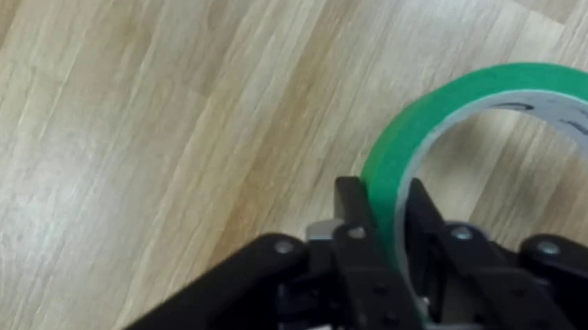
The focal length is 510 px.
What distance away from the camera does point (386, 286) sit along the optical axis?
99 millimetres

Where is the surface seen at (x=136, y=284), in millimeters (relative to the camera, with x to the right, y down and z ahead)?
(-65, 50, 214)

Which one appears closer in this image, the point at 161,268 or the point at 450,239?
the point at 450,239

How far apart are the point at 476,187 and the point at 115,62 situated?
0.156m

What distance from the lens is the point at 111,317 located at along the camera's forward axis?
0.706ft

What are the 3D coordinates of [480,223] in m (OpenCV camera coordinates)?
(0.078, 0.025, 0.219)

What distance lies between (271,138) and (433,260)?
0.096 meters

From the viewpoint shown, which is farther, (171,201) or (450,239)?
(171,201)

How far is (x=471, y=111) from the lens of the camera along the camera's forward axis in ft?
0.529

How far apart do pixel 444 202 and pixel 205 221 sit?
100 millimetres

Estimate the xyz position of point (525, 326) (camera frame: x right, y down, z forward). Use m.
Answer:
(0.039, 0.028, 0.089)

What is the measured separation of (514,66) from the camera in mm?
161

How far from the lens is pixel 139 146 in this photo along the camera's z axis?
20.7 cm

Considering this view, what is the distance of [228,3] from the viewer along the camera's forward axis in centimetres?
20.2

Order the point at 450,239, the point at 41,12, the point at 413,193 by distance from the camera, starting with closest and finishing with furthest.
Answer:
1. the point at 450,239
2. the point at 413,193
3. the point at 41,12

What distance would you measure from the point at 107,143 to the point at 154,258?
0.051 meters

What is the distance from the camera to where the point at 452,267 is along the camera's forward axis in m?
0.116

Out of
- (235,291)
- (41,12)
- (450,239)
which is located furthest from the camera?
(41,12)

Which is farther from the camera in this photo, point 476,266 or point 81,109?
point 81,109

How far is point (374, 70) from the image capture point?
0.208m

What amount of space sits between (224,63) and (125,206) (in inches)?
2.79

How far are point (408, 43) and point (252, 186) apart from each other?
8.6cm

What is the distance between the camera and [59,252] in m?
0.211
